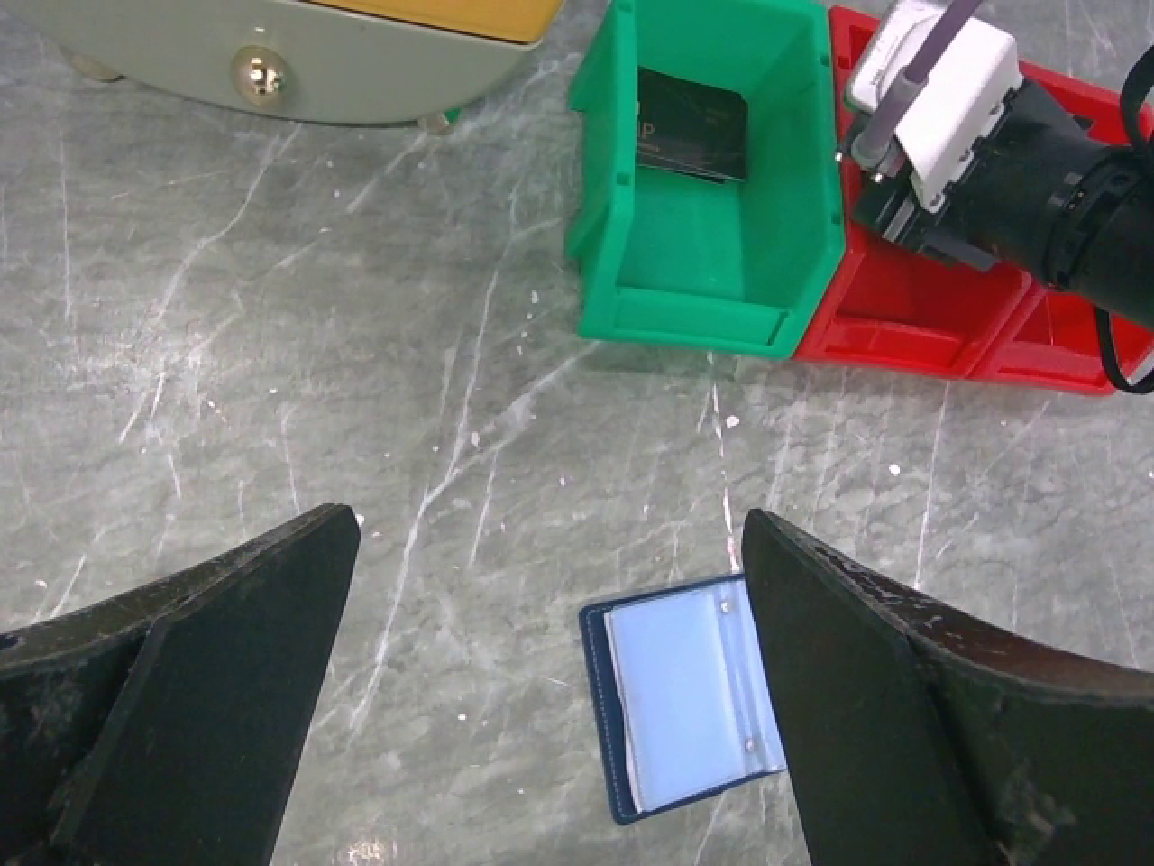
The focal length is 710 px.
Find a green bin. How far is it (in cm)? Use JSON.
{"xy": [691, 262], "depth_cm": 40.3}
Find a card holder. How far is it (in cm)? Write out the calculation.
Pixel: (687, 729)
Endpoints: (654, 592), (701, 798)
Apparent size = √((701 − 654)² + (798 − 592)²) = 211 px
True size ≈ 10.2 cm
Depth = focal length × true size ÷ apparent size = 710 × 10.2 ÷ 211 = 34.3 cm
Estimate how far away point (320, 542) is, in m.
0.135
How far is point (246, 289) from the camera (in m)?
0.329
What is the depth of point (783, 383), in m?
0.411
